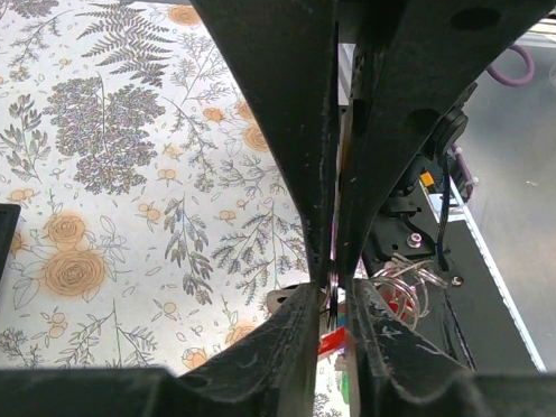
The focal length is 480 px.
Report the depth value at the spot at (427,270). Give it in centimetres.

about 42.9 cm

Is the spot at (365,231) nearer the camera than the spot at (494,90), or is it the reverse?

the spot at (365,231)

how far away is the spot at (416,361) from the camera in this shot
Give it in centimetres.

about 7.8 cm

Where along the depth axis is the spot at (267,386), counting from the camera? Give it in centimetres.

about 6.8 cm

